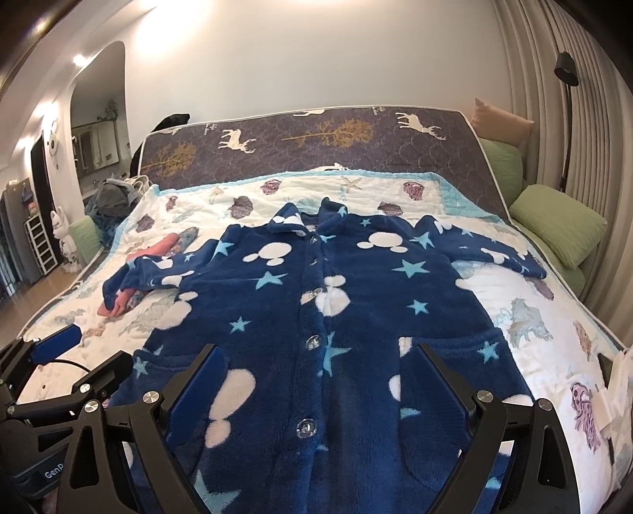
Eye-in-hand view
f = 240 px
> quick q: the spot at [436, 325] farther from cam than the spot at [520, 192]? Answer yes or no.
No
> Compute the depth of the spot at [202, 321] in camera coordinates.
Roughly 282mm
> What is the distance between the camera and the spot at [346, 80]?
Roughly 1035mm
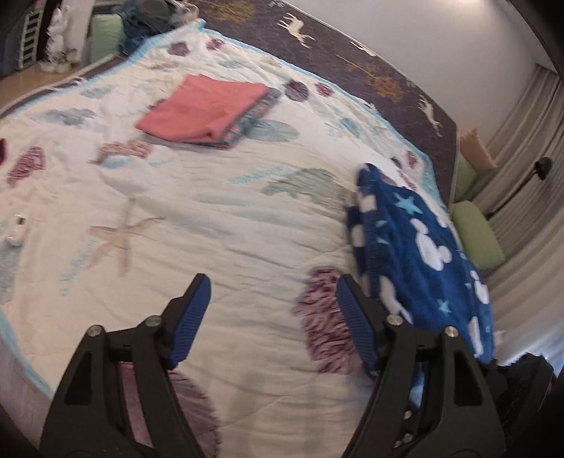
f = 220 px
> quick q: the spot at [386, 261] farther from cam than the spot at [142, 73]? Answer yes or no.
No
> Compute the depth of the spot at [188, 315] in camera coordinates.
Roughly 79mm
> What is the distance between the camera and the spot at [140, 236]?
Roughly 209mm
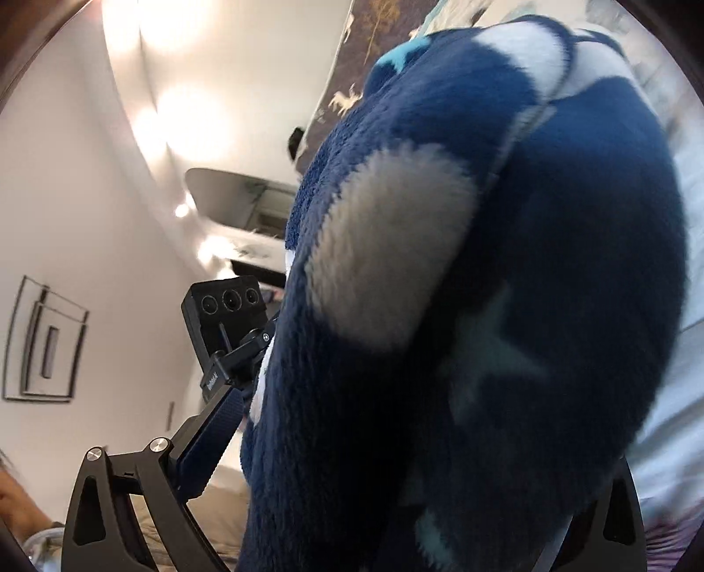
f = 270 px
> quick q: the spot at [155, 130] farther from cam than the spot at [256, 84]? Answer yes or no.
Yes
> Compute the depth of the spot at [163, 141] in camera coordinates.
Roughly 1576mm
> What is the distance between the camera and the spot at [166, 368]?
Roughly 3151mm
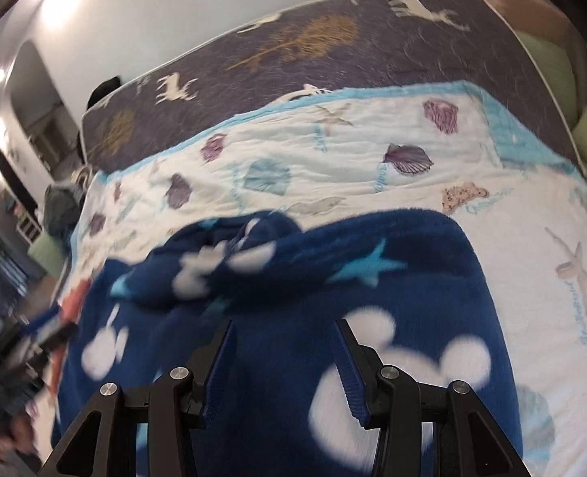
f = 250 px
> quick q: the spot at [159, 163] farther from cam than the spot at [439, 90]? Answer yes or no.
Yes
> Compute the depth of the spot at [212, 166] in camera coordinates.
Roughly 568mm
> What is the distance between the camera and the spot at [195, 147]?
Roughly 642mm
